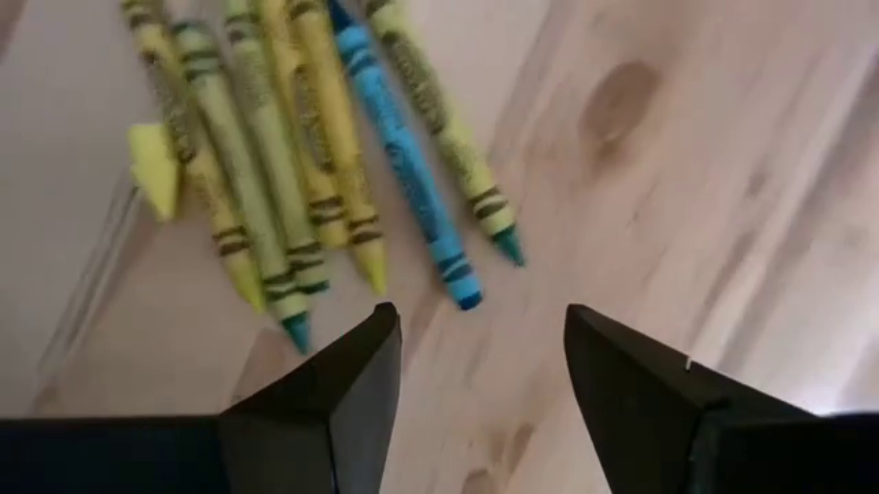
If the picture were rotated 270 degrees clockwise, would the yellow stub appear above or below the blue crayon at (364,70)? Below.
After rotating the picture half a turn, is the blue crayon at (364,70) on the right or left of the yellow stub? Left.
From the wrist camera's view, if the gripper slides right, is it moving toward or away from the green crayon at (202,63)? Away from.
